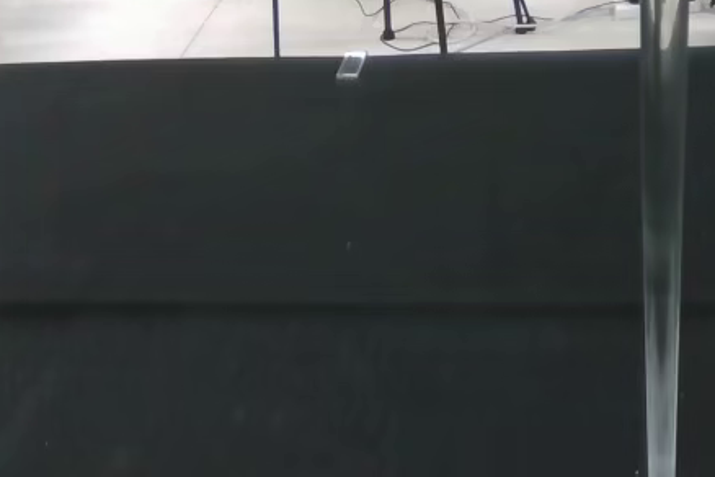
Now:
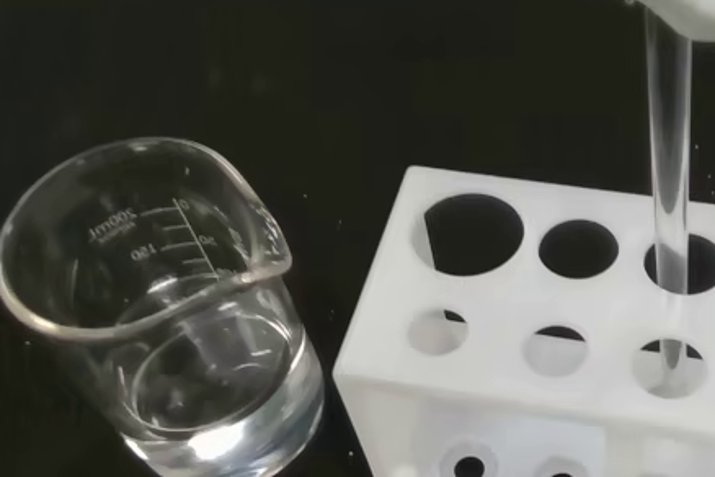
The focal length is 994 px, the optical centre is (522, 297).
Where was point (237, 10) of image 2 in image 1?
[261, 360]
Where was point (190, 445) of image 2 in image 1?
out of view
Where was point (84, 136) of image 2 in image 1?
[127, 470]
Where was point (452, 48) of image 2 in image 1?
[437, 389]
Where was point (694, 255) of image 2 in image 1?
out of view
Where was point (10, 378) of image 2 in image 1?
out of view
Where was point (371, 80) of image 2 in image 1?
[369, 417]
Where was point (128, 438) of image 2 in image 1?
out of view
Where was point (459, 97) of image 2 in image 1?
[442, 431]
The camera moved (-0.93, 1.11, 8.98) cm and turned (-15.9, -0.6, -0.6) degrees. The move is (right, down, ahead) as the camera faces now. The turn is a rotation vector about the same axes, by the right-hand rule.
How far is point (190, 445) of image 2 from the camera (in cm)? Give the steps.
In image 1: out of view, so can't triangulate
Estimated depth ≈ 30.8 cm
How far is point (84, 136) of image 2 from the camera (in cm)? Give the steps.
In image 1: (127, 470)
Lens distortion: small
With the camera's turn undone = (127, 470) rotated by (15.9, 0.6, 0.6) degrees = (142, 188)
Shift in x = 142 - 84 = 58 px
Pixels from centre = 142 - 522 = -380 px
Depth = (focal length · move right - pixels from centre · move ahead) / shift = (994 · (-0.93) - (-380) · 8.98) / 58 = (-924.42 - (-3412.4)) / 58 = 2487.98 / 58 = 42.9 cm
